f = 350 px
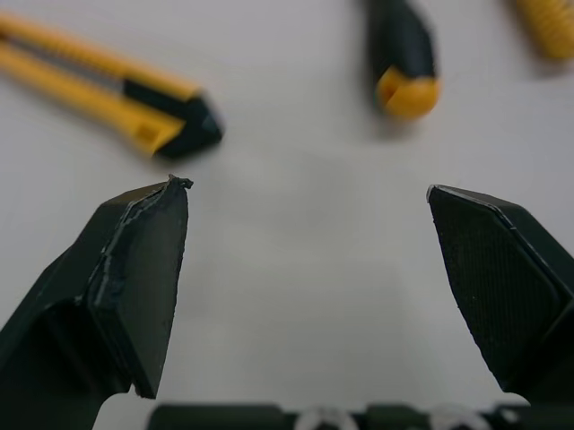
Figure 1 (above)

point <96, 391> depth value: 0.060 m
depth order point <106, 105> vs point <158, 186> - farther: Point <106, 105>
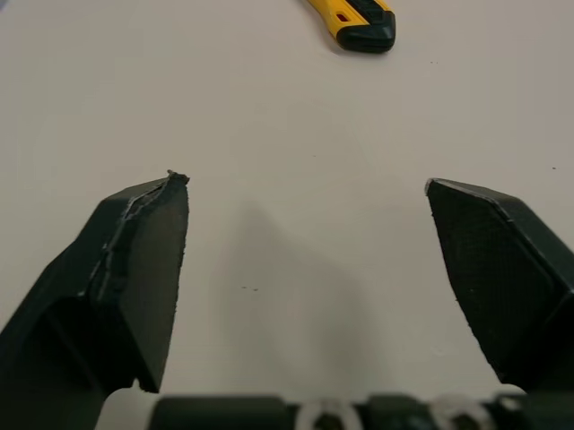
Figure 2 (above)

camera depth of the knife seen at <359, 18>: 0.228 m
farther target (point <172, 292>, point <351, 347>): Point <351, 347>
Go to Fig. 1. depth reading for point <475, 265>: 0.076 m
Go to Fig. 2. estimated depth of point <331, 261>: 0.134 m
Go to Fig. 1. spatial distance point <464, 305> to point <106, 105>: 0.178 m
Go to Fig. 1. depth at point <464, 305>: 0.082 m
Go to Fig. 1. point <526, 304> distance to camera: 0.061 m
